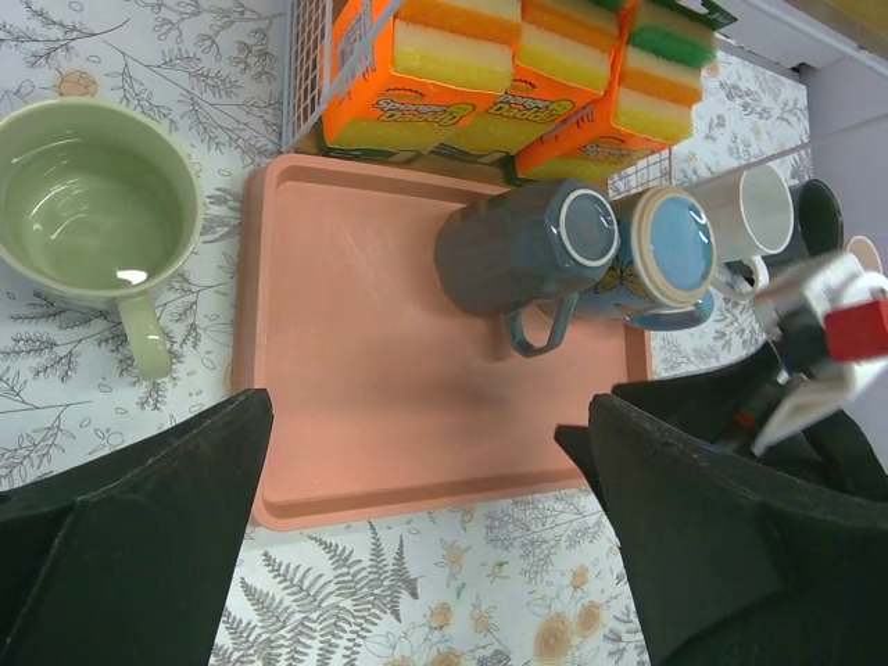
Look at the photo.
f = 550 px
Does moving the blue butterfly mug near x=663, y=250 a short way to the right in the image take it farther from the grey-blue mug near x=502, y=253?
1. no 2. yes
Answer: 2. yes
If the camera pans steadily, which direction, left or right, makes the green mug near x=90, y=208 drop out of view soonest?
1. left 2. right
Answer: 2. right
From the camera's view, which side of the green mug near x=90, y=208 should you push, right or left, to slide it toward the grey-blue mug near x=502, y=253?
1. left 2. right
Answer: 1. left
With the picture turned half a revolution, where would the gripper lie relative to the blue butterfly mug near x=663, y=250, right or left?
1. right 2. left
Answer: 1. right
